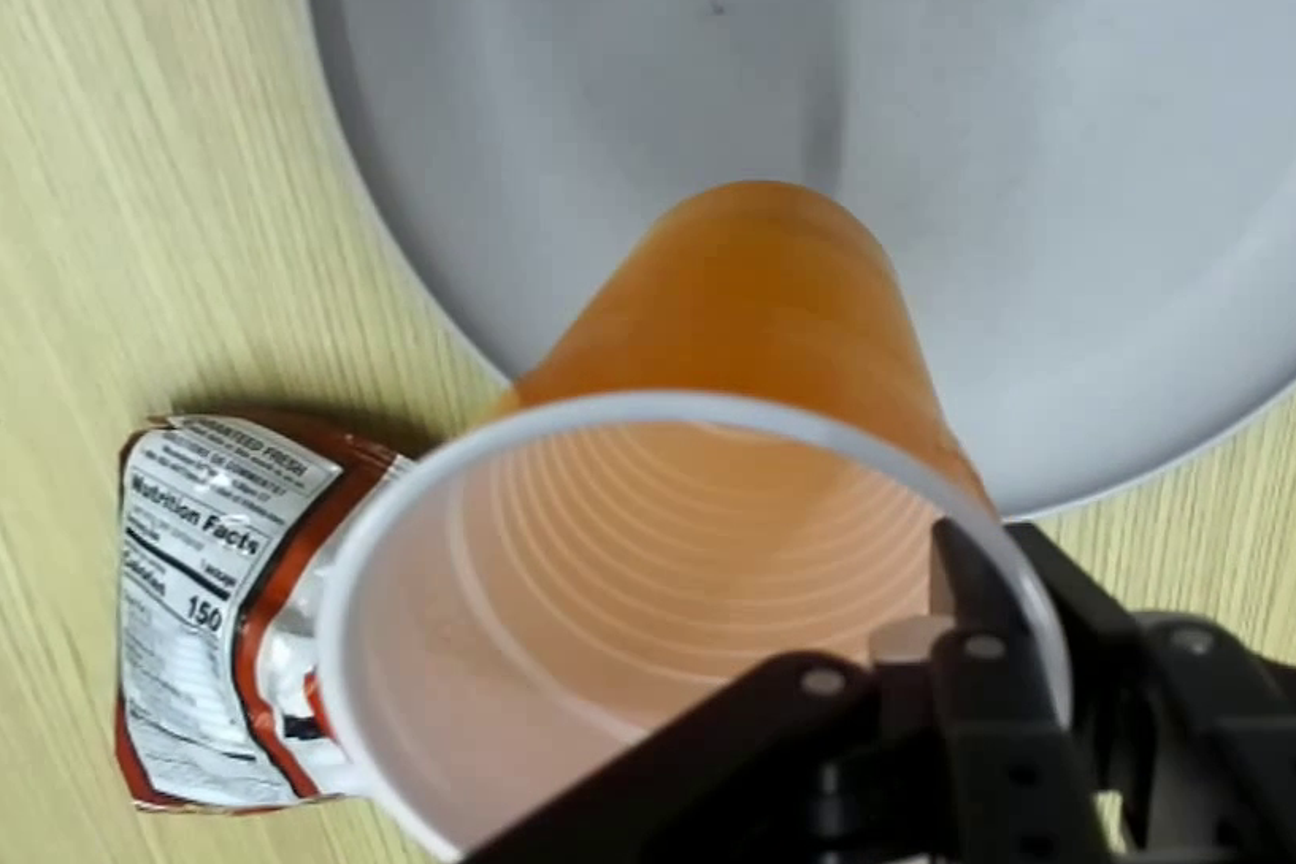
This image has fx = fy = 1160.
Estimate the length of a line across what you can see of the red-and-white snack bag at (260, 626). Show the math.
True span ≈ 11.4 cm
Edges: (255, 808), (266, 410)
Span in pixels = √((266 - 255)² + (808 - 410)²) = 398 px
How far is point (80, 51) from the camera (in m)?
0.271
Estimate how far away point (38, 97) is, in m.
0.278
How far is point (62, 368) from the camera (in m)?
0.317
